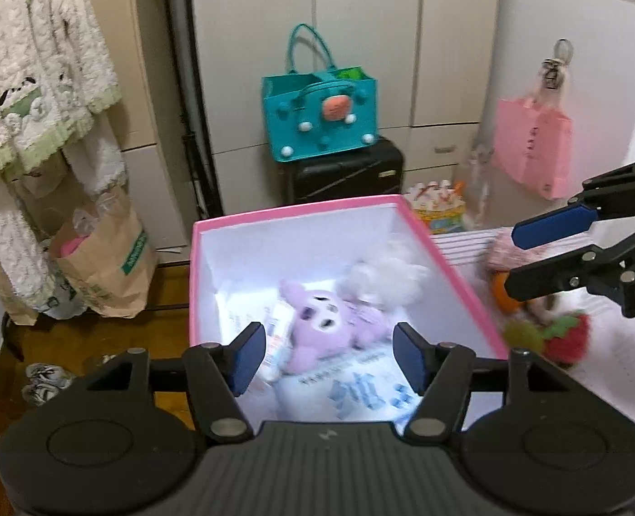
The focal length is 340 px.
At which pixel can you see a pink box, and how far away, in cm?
(295,217), 32.3 cm

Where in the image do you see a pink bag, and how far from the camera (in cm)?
(534, 151), 88.1 cm

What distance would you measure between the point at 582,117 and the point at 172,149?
1.36m

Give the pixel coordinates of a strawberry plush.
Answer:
(567, 337)

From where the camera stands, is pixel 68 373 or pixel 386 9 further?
pixel 68 373

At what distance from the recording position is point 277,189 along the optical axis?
3.731ft

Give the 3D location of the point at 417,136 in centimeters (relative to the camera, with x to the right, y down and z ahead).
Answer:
(37.0, -44.9, 116.6)

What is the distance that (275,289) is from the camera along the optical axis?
14.89 inches

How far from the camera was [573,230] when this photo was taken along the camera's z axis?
0.536 feet

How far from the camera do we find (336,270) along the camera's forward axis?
15.09 inches

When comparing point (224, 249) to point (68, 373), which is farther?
point (68, 373)

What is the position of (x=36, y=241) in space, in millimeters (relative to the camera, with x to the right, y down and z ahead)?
(-670, -35, 598)

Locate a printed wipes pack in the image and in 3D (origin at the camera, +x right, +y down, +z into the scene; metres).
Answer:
(357, 390), at (0.034, 0.114, 0.276)

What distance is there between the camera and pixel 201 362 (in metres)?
0.10

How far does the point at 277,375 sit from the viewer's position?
26.9 centimetres

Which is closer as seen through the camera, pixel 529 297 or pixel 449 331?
pixel 529 297

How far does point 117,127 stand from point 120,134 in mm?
27

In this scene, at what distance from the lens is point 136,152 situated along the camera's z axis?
0.99 metres

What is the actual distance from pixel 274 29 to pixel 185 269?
3.165ft

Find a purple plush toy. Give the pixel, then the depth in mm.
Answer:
(322,324), 306 mm

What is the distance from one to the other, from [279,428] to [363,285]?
0.830ft

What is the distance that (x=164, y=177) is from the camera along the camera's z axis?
1086mm

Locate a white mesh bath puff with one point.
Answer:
(385,279)
